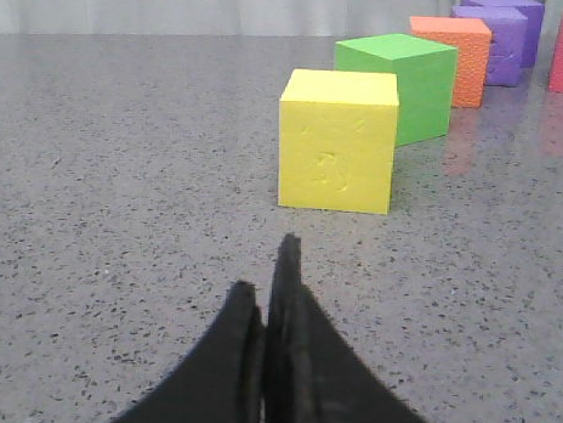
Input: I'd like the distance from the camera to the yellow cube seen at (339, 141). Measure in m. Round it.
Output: Looks like 0.31 meters.
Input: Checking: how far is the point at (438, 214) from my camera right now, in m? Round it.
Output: Estimated at 0.32 meters.
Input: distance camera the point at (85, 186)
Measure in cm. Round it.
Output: Close to 35 centimeters.
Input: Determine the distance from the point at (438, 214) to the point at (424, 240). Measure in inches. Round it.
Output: My estimate is 1 inch.
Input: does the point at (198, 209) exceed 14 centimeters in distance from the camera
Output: yes
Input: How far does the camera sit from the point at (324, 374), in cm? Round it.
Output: About 8 centimeters from the camera.
